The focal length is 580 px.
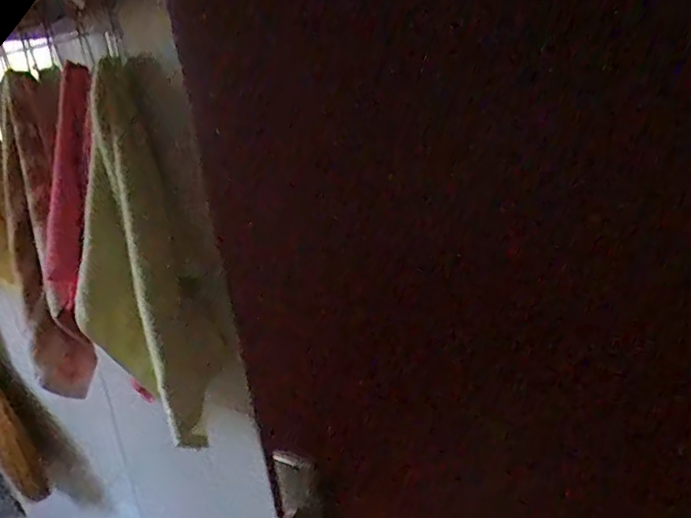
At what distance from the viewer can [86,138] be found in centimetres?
71.2

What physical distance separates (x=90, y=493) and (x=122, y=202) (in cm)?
81.7

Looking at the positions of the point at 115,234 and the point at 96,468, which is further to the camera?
the point at 96,468

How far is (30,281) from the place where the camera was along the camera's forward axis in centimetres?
83.2

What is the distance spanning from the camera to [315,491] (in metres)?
0.571

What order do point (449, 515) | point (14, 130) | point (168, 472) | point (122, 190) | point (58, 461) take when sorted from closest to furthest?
point (449, 515) < point (122, 190) < point (14, 130) < point (168, 472) < point (58, 461)

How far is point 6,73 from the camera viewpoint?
81.1cm

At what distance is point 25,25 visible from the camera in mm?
784

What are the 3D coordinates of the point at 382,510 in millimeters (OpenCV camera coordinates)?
(35, 243, 559)

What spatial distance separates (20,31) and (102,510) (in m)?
0.961

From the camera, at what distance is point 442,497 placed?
0.534 m

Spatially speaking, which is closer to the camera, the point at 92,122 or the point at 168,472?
the point at 92,122

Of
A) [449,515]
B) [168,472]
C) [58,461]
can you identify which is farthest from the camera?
[58,461]

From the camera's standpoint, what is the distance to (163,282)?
2.454 ft

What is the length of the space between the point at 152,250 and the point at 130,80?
0.205 meters

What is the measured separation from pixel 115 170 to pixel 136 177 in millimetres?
29

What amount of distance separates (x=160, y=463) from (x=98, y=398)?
0.568 ft

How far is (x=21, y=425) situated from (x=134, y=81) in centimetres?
90.5

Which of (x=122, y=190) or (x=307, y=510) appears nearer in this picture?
(x=307, y=510)

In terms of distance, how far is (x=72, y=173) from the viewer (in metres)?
0.737

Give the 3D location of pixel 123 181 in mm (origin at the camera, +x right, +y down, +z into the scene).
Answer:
(-265, -92, 691)

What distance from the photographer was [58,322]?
33.93 inches

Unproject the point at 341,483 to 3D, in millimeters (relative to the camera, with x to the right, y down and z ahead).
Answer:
(-4, 218, 561)
